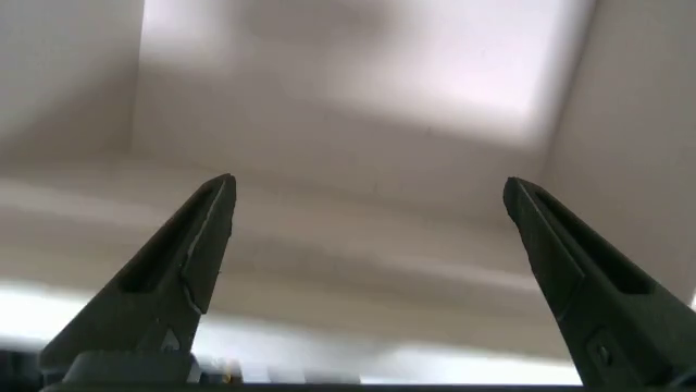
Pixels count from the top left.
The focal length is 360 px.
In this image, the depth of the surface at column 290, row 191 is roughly eleven inches.
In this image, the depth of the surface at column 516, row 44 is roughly eleven inches.
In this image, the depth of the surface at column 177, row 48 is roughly ten inches.
